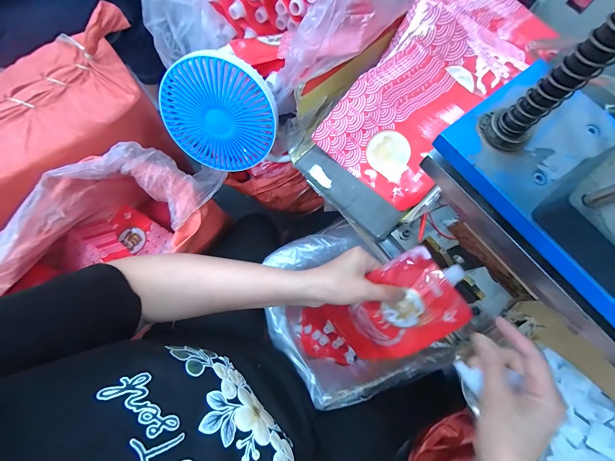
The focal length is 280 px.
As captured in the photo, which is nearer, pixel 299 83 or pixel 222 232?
pixel 299 83

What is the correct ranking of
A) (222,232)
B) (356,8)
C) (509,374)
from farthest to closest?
(222,232) > (356,8) > (509,374)

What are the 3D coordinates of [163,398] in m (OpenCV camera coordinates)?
(-0.103, 0.120, 0.198)

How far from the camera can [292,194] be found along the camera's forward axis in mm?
718

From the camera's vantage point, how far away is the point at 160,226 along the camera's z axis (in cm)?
61.7

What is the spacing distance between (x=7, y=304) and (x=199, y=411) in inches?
6.78

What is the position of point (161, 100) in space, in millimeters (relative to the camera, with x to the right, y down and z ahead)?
(-208, -185, 395)

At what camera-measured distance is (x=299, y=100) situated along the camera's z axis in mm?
389

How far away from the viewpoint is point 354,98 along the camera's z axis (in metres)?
0.41

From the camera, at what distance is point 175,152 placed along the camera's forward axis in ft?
2.08

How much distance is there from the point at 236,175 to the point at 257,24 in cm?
31.4

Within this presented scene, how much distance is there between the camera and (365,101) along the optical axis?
407 millimetres

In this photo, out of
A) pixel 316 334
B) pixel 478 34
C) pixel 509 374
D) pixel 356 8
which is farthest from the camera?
pixel 316 334

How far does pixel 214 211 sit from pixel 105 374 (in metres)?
0.43

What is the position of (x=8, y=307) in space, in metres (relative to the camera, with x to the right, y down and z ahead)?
(-0.230, 0.060, 0.213)

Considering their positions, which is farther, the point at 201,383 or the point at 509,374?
the point at 509,374

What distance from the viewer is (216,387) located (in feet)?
0.74

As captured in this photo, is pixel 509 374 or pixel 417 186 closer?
pixel 509 374

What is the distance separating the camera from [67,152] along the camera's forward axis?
0.45 meters

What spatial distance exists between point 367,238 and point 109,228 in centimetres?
51.8

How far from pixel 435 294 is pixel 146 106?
55.8cm

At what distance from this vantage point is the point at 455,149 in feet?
0.65

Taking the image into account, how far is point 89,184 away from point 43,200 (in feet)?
0.23
